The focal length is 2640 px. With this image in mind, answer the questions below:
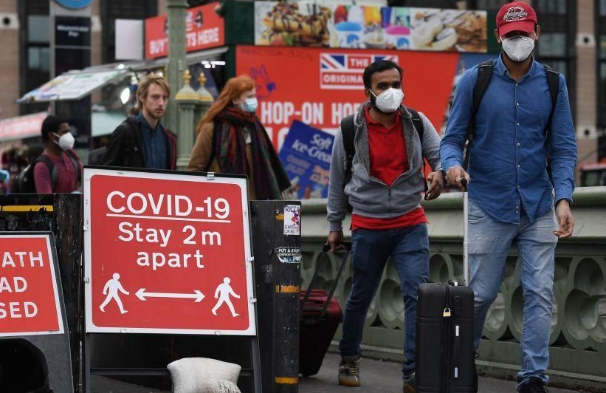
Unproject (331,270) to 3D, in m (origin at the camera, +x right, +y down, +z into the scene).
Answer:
(0.22, 0.59, 21.16)

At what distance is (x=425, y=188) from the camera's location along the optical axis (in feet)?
49.5

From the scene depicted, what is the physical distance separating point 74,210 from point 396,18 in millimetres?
25326

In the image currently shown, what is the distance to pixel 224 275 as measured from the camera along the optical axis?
13.9m

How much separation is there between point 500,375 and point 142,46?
3141 centimetres

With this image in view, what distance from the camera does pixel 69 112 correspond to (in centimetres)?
4581

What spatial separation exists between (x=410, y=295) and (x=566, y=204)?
1977 millimetres

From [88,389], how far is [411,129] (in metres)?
2.84

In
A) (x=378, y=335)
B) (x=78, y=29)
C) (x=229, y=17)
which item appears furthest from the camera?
(x=78, y=29)

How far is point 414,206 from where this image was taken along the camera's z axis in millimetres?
14912

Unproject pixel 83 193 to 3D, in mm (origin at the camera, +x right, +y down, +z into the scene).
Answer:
(-1124, -17, 13506)

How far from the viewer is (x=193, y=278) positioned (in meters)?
13.8

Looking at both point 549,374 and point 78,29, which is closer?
point 549,374

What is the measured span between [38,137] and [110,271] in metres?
45.7

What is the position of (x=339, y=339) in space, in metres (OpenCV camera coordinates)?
(0.28, 1.12, 20.72)

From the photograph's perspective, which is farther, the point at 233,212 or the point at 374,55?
the point at 374,55

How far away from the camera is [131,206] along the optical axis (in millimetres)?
13813

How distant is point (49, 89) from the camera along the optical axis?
4434 centimetres

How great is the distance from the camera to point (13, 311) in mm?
12778

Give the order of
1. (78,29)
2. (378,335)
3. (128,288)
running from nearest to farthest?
(128,288) → (378,335) → (78,29)

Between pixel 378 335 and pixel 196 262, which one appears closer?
pixel 196 262

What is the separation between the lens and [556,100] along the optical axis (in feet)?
44.5

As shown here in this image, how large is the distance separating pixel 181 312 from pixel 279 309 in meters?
0.66
